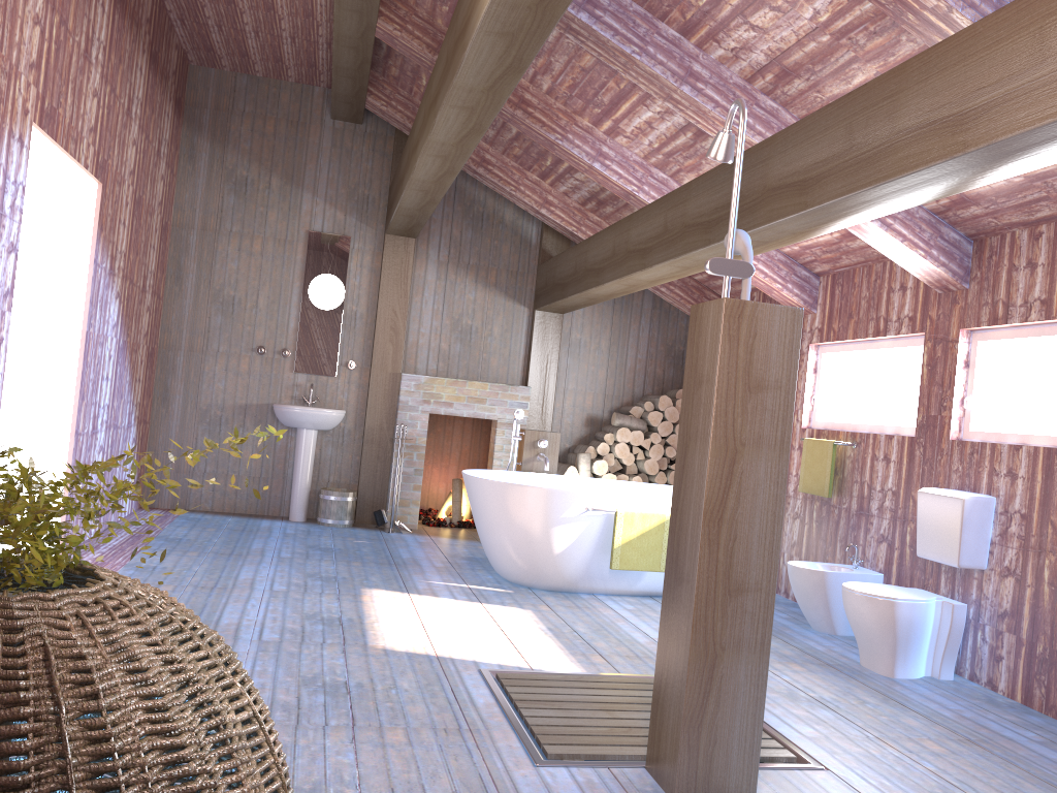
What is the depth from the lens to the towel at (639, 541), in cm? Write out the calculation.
Edges: (640, 512), (640, 571)
Actual size parallel to the image plane ≈ 35.4 cm
Size in pixels = 571 − 512 = 59 px
Focal length ≈ 920 px
Distance from the camera = focal length × actual size / size in pixels = 920 × 35.4 / 59 = 552.0 cm
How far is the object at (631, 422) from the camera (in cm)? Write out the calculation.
Edges: (611, 418), (647, 427)
Actual size parallel to the image plane ≈ 32.6 cm
Size in pixels = √((647 − 611)² + (427 − 418)²) = 37 px
Distance from the camera = focal length × actual size / size in pixels = 920 × 32.6 / 37 = 810.6 cm
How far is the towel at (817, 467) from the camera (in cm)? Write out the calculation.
Edges: (820, 439), (814, 495)
Actual size parallel to the image plane ≈ 36.4 cm
Size in pixels = √((820 − 814)² + (495 − 439)²) = 56 px
Distance from the camera = focal length × actual size / size in pixels = 920 × 36.4 / 56 = 598.0 cm
